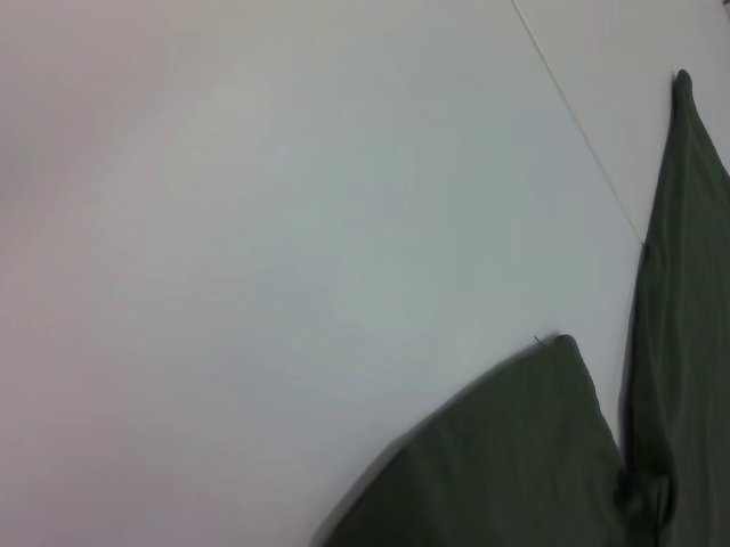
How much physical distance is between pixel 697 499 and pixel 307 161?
1.017ft

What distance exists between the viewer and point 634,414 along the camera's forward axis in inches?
13.51

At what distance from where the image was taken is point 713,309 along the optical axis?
1.638 feet

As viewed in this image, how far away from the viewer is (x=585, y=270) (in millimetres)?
360

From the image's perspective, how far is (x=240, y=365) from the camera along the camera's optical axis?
17.9cm

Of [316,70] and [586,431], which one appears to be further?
[586,431]

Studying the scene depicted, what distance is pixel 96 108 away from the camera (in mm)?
166

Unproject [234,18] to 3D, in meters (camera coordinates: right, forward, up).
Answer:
(-0.037, 0.210, 0.078)

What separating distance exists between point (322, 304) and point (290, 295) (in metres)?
0.013

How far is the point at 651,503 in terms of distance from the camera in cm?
31.2

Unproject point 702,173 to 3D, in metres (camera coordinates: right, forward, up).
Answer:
(0.271, 0.552, 0.082)

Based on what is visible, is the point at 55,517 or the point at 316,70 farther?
the point at 316,70

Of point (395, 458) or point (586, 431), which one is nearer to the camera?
point (395, 458)

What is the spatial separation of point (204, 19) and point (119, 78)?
4.0cm

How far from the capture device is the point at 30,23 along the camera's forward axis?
0.159m

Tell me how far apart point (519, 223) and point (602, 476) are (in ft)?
0.388

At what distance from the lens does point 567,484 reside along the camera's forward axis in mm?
287

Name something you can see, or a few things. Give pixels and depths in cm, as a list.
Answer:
- sleeve (513, 457): 26.2 cm
